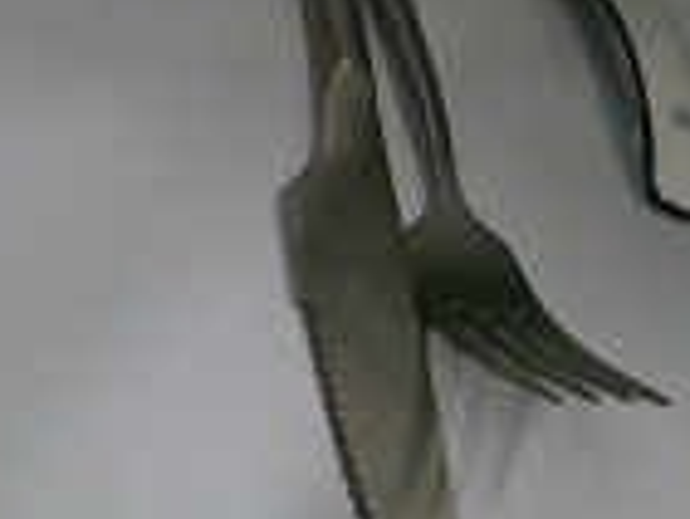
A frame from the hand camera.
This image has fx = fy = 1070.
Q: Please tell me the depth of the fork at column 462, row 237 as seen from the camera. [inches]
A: 7.9 in
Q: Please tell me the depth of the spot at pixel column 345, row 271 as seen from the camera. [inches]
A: 7.3 in
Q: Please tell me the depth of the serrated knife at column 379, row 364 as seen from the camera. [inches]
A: 6.9 in
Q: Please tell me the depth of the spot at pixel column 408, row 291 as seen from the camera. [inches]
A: 7.4 in
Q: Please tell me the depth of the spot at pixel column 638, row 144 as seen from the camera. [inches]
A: 9.5 in
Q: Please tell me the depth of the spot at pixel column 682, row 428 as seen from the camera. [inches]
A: 7.5 in
